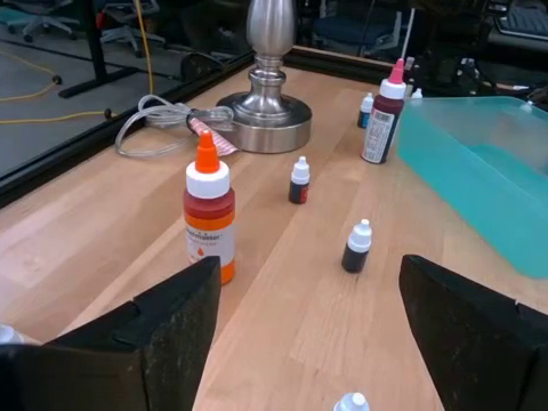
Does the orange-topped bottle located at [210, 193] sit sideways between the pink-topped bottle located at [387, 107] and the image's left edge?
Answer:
Yes
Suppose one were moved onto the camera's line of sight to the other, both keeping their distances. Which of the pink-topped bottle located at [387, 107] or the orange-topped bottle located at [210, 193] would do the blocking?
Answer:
The orange-topped bottle
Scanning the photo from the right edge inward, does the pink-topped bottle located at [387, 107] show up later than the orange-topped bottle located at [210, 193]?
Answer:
No
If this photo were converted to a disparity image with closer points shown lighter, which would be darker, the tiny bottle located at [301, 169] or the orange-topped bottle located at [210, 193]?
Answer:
The tiny bottle
